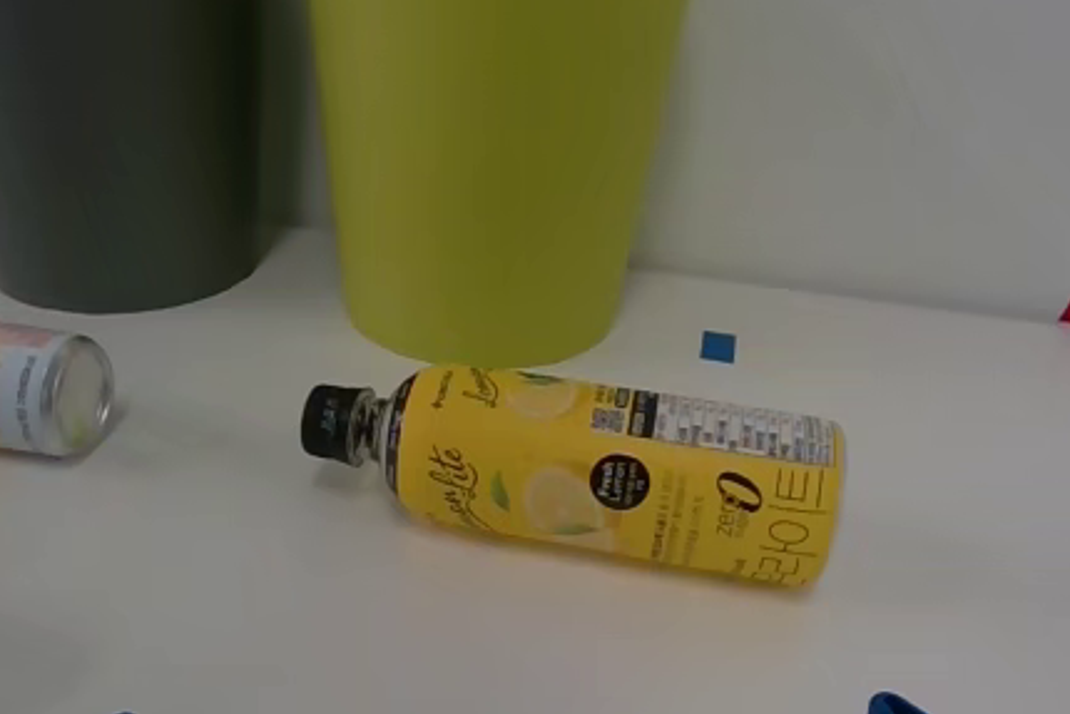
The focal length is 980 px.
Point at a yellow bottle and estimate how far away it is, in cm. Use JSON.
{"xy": [581, 471], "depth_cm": 35.2}
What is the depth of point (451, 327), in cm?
50.3
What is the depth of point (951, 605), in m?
0.38
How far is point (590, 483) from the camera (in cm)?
35.1
